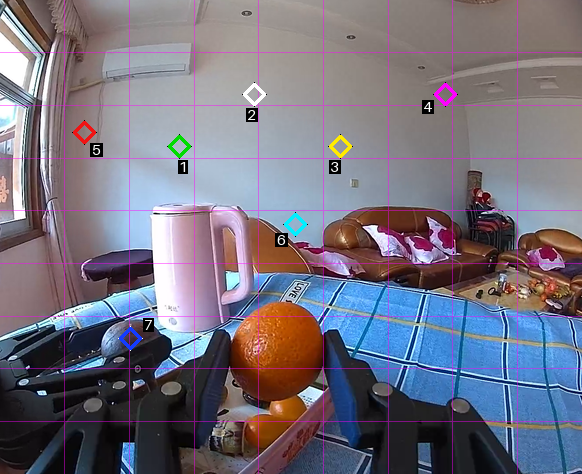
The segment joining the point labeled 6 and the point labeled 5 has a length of 7.2 feet.
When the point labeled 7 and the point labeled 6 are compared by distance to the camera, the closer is the point labeled 7.
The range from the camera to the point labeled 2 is 7.5 feet.
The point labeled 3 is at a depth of 8.9 feet.
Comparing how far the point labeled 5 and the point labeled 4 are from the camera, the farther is the point labeled 4.
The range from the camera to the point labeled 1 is 6.9 feet.
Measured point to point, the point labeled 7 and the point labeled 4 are 15.5 feet apart.
